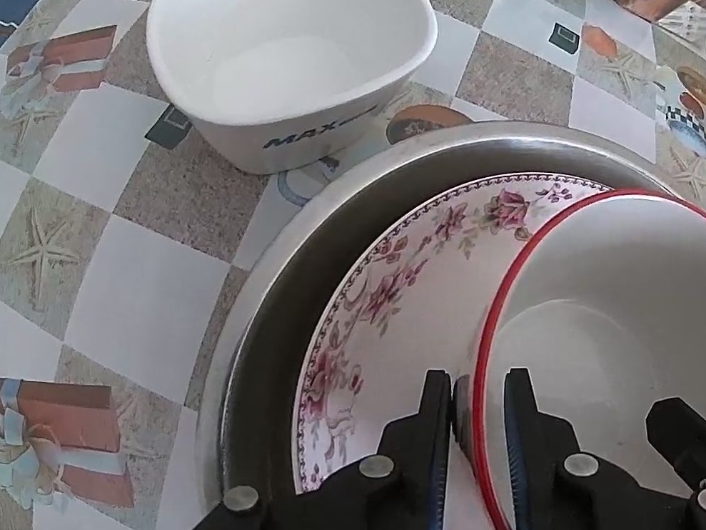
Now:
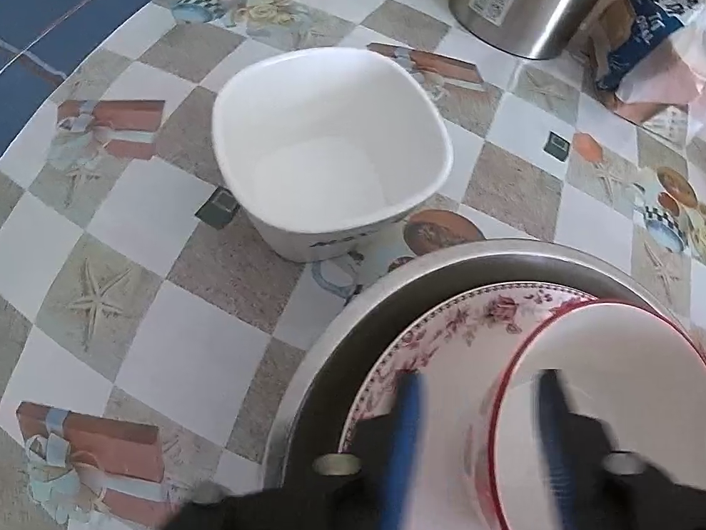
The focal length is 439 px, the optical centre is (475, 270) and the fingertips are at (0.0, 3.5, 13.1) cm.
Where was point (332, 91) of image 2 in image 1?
out of view
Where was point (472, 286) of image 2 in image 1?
[466, 178]
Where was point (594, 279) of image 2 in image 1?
[621, 173]
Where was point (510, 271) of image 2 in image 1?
[516, 160]
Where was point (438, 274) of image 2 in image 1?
[422, 165]
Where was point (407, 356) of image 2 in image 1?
[385, 273]
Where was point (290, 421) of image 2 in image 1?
[230, 359]
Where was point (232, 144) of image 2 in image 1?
[172, 43]
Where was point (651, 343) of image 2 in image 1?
[694, 246]
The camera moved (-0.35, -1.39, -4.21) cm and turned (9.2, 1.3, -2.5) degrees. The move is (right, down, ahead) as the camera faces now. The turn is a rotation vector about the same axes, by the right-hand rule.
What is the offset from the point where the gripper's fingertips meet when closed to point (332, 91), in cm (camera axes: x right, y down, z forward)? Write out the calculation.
Same point in image 1: out of view, so can't triangulate
Depth ≈ 22.1 cm
Right of the camera ≈ -8.0 cm
Down from the camera ≈ -10.0 cm
From the fingertips = (right, down, depth) − fingertips = (-8.0, -10.0, 22.1) − (0.0, 3.5, 13.1) = (-8.0, -13.5, 9.0) cm
Would closing now pinch that exact spot? no
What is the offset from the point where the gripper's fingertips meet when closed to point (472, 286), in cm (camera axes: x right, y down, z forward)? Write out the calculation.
Same point in image 1: (466, 178)
Lens distortion: small
With the camera's turn undone = (466, 178) rotated by (-9.2, -1.3, 2.5) degrees = (459, 249)
Shift in y = 249 − 286 = -37 px
Pixels from centre = 249 − 270 = -21 px
Depth = (focal length × move down − pixels from centre × move ahead) ÷ shift = (439 × (-1.39) − (-21) × (-4.21)) ÷ (-37) = (-610.21 − 88.41) ÷ (-37) = -698.62 ÷ (-37) = 18.9 cm
Right of the camera = (x − centre x) × depth ÷ focal length = (472 − 475) × 18.9 ÷ 439 = -0.1 cm
Down from the camera = (y − centre y) × depth ÷ focal length = (286 − 270) × 18.9 ÷ 439 = 0.7 cm
From the fingertips = (right, down, depth) − fingertips = (-0.1, 0.7, 18.9) − (0.0, 3.5, 13.1) = (-0.1, -2.8, 5.8) cm
Would closing now pinch that exact spot? no
